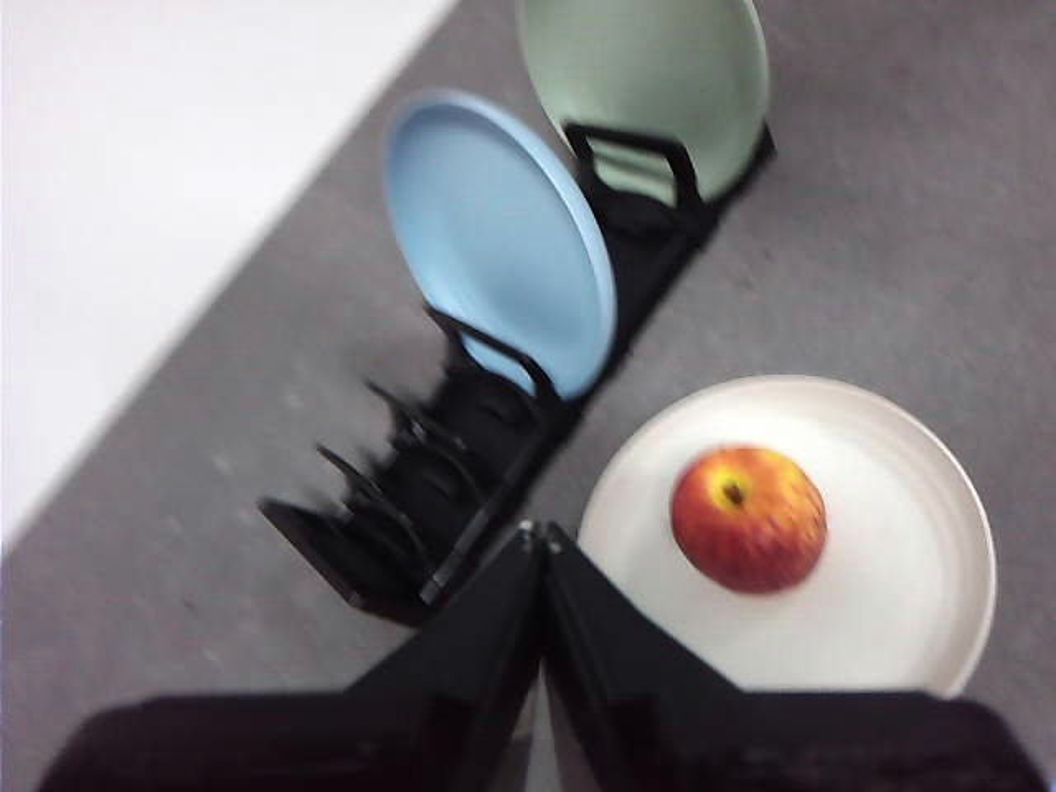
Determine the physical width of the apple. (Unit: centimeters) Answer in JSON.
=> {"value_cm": 7.1}
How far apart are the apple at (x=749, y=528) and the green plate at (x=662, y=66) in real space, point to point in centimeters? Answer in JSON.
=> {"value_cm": 31.2}
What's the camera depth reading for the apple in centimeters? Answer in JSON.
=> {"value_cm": 34.5}
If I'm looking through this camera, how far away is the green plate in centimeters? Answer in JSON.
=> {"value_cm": 48.9}
